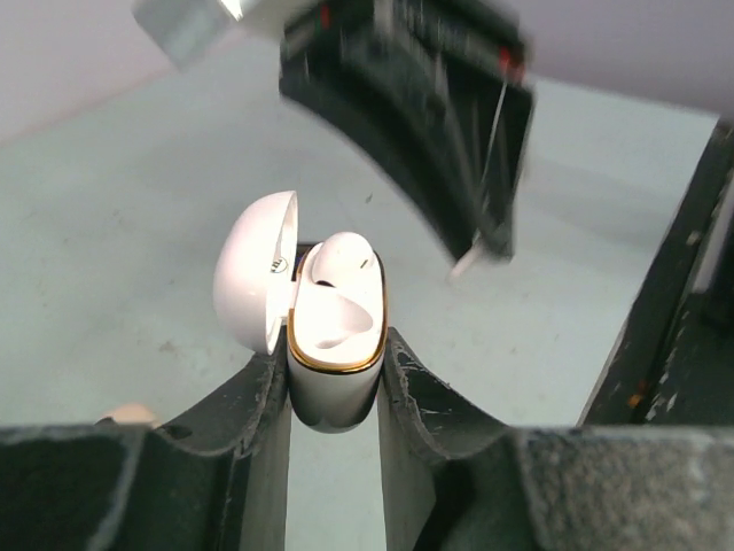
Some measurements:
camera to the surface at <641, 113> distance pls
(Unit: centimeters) 60.6 cm
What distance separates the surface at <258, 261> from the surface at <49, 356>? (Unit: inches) 13.5 in
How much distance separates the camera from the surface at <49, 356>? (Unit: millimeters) 358 mm
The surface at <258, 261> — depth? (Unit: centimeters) 10.1 cm
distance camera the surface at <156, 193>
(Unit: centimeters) 50.8 cm
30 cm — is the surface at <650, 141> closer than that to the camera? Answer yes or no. No
